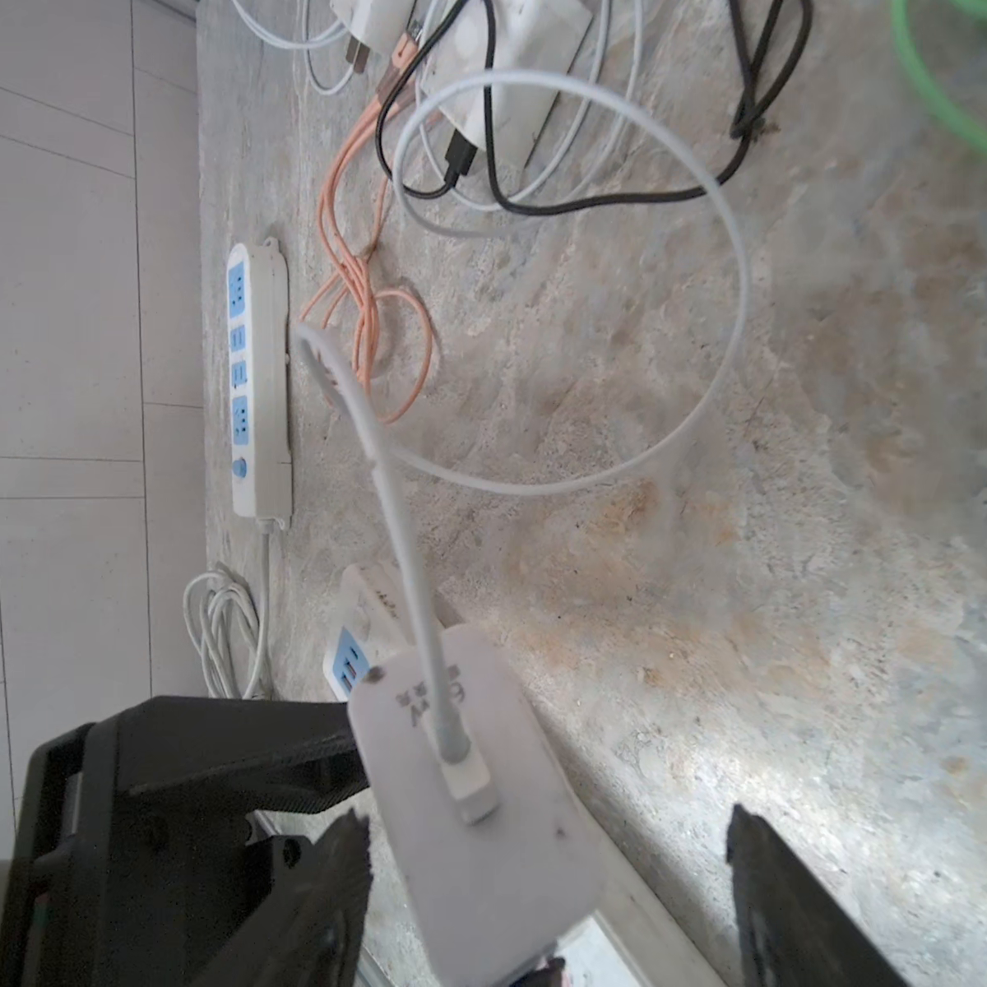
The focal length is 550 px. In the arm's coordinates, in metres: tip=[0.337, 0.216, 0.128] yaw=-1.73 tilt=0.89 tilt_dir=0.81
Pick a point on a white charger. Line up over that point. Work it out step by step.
White charger: pixel (480, 767)
Spot straight below the gripper: (538, 848)
Error right in the picture ~ -0.004 m
Error up in the picture ~ 0.016 m
Picture right, in the arm's axes = (cos(yaw), sin(yaw)) = (cos(-1.73), sin(-1.73)) = (-0.159, -0.987)
Picture up, in the arm's axes = (-sin(yaw), cos(yaw)) = (0.987, -0.159)
Move = error right * picture right + error up * picture up = -0.004 * (-0.159, -0.987) + 0.016 * (0.987, -0.159) = (0.016, 0.001) m
New position = tip + move = (0.337, 0.216) + (0.016, 0.001) = (0.353, 0.217) m
Length of the move = sqrt(0.016**2 + 0.001**2) = 0.016 m
Lined up to begin with (within 0.02 m)? 0.016 < 0.02, so yes
